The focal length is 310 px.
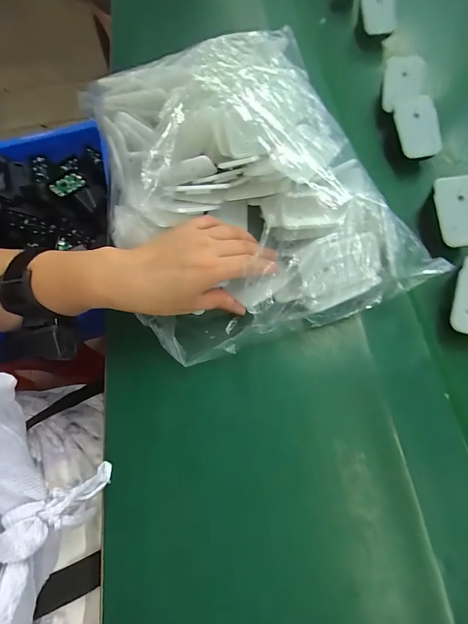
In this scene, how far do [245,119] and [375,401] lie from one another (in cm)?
27.9

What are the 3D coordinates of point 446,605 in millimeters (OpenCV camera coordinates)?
(140, 193, 209)

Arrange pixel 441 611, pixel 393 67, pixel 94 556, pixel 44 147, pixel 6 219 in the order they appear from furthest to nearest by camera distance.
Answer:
pixel 44 147 > pixel 6 219 > pixel 393 67 > pixel 94 556 > pixel 441 611

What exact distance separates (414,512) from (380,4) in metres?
0.54

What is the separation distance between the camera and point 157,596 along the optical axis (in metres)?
0.27

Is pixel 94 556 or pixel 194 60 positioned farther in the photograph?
pixel 194 60

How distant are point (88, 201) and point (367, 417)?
53.8cm

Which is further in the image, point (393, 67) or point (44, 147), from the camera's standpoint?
point (44, 147)

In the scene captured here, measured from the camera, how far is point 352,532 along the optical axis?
0.25 meters

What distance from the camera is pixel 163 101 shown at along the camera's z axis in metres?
0.30

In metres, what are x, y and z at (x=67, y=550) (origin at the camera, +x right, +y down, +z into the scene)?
(-0.134, 0.192, 0.254)

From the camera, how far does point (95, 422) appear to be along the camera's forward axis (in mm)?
362

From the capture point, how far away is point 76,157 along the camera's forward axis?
58.6 centimetres

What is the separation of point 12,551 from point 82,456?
0.388 feet

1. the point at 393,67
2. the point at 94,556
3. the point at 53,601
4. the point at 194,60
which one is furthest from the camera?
the point at 393,67

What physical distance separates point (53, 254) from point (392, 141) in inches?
14.97

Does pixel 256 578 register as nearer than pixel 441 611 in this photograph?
No

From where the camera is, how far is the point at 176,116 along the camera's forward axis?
276 millimetres

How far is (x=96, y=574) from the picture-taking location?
254mm

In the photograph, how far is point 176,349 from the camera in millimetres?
289

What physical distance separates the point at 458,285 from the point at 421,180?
0.15 metres

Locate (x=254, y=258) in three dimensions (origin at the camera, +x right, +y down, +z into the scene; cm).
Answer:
(1.7, -4.5, 26.2)

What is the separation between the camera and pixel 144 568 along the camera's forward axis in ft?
0.93
